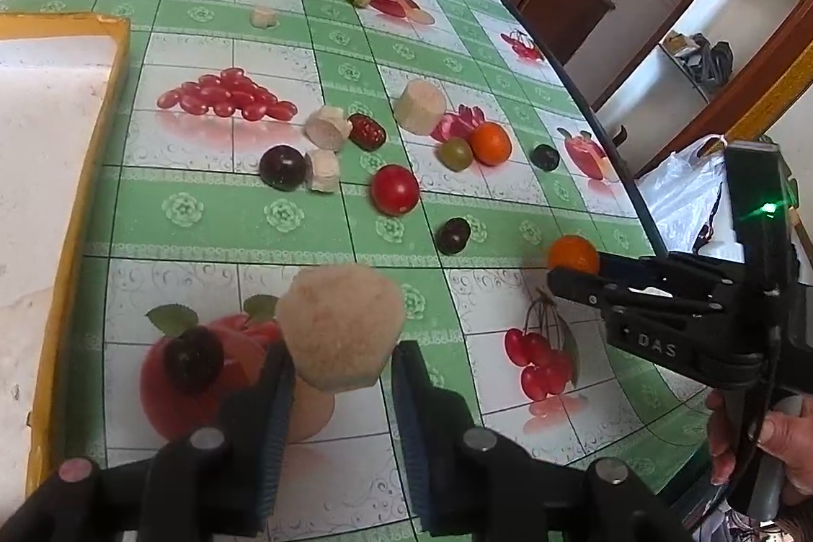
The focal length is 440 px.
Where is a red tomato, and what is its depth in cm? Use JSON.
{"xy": [396, 189], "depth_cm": 26.3}
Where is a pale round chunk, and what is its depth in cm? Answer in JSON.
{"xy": [341, 331], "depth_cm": 11.1}
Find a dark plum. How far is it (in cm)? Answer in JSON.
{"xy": [192, 357], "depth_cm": 18.9}
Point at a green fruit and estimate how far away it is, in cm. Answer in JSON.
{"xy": [455, 153], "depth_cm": 31.4}
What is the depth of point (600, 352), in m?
0.284
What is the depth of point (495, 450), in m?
0.074
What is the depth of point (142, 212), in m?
0.221
